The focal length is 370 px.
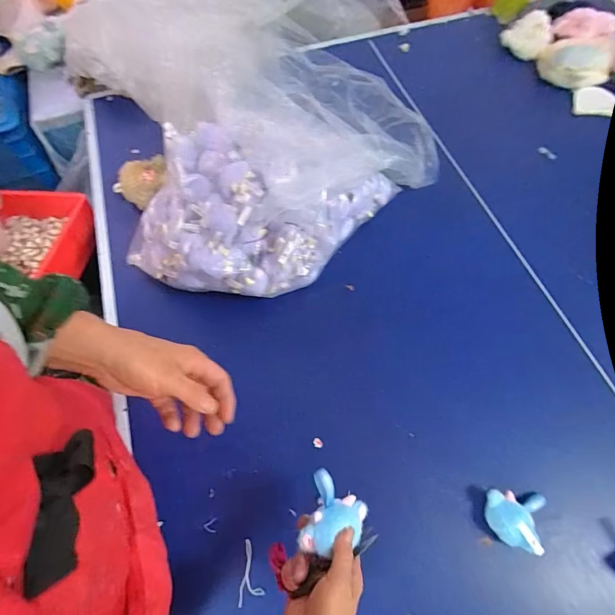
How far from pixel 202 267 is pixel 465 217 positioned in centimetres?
49.0

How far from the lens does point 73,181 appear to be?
107.1 cm

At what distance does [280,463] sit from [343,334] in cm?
22.9

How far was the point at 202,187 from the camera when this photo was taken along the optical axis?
63.9 cm

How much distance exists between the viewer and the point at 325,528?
0.372 meters

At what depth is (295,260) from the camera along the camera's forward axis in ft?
1.919

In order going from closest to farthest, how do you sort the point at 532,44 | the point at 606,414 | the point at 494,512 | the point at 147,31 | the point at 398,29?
the point at 494,512 < the point at 606,414 < the point at 147,31 < the point at 532,44 < the point at 398,29

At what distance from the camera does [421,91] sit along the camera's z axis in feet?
3.050

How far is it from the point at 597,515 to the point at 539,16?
3.357 ft

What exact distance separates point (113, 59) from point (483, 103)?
0.828 metres

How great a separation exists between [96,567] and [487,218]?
0.734 metres

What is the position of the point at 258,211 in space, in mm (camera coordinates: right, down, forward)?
(-78, -154, 587)

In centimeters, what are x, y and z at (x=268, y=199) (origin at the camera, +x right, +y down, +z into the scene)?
(-6.0, -16.6, 56.2)

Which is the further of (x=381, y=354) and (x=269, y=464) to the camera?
(x=381, y=354)

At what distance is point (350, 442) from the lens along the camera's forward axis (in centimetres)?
55.2

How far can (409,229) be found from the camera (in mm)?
704

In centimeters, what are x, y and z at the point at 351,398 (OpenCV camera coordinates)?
(7.0, 14.5, 58.3)

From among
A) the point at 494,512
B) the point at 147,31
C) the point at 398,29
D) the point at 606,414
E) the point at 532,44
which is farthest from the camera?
the point at 398,29

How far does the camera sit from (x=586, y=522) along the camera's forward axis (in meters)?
0.499

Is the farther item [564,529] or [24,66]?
[24,66]

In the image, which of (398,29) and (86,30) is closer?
(86,30)

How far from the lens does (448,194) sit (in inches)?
27.47

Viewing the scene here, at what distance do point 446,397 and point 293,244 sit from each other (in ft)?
1.143
